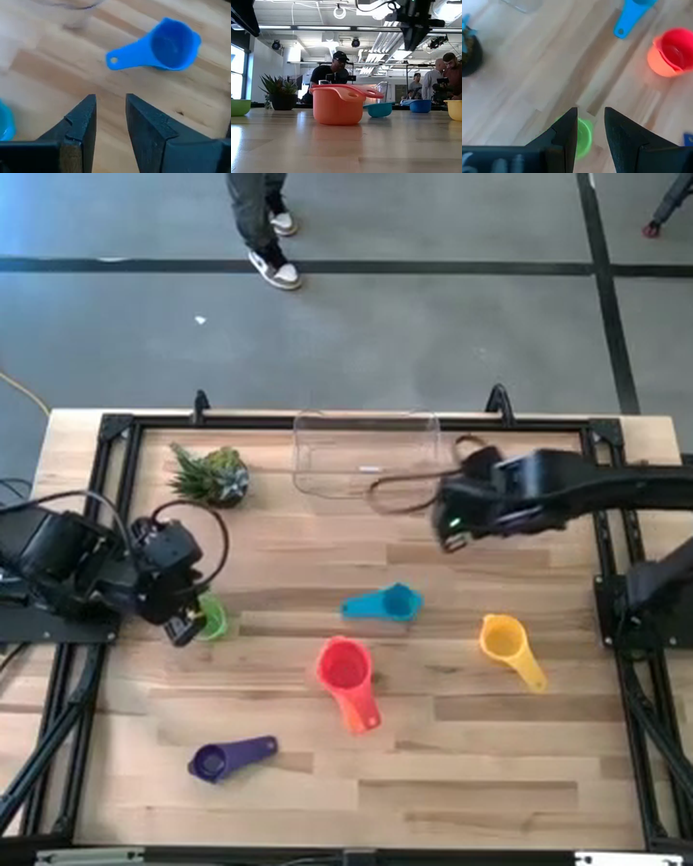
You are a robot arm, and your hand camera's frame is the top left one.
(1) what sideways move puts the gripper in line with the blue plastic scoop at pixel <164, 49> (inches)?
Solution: right: 4.2 in
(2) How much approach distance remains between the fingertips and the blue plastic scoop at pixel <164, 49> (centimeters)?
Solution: 21.8 cm
